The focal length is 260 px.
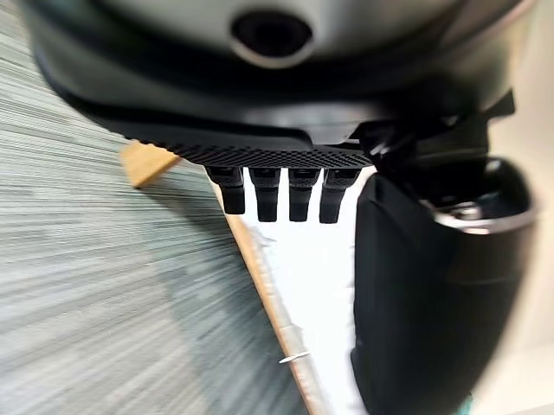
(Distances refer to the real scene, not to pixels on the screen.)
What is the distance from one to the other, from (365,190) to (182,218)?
106.0 cm

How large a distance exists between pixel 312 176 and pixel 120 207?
889mm

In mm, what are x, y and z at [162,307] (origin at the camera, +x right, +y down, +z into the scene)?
(-385, 272, 794)

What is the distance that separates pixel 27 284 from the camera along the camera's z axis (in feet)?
1.803

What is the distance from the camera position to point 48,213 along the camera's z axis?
2.136ft

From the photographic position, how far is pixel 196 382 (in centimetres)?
78.1

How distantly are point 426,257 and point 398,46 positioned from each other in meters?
0.041

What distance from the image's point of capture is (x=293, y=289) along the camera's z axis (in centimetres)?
68.9

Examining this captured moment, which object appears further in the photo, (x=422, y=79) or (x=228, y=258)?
(x=228, y=258)

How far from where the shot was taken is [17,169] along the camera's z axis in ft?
2.085

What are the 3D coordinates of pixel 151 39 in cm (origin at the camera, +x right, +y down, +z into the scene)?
(-2.2, -2.9, 4.2)

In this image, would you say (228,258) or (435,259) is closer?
(435,259)

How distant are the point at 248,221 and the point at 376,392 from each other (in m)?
0.674

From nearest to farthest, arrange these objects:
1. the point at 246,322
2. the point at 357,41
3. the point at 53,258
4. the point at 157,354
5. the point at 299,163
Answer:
the point at 357,41 < the point at 299,163 < the point at 53,258 < the point at 157,354 < the point at 246,322

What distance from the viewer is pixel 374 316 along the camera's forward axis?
7.4cm

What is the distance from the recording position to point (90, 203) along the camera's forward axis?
0.754 metres

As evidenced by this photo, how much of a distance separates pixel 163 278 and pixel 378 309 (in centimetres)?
89.8

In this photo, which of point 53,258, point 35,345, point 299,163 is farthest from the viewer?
point 53,258

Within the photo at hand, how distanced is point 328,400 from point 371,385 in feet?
2.341

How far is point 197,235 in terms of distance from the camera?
1.065 meters

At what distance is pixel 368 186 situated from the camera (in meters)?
0.071

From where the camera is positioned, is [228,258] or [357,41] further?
[228,258]

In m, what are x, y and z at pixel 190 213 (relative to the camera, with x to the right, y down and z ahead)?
(-0.413, -0.019, 1.089)
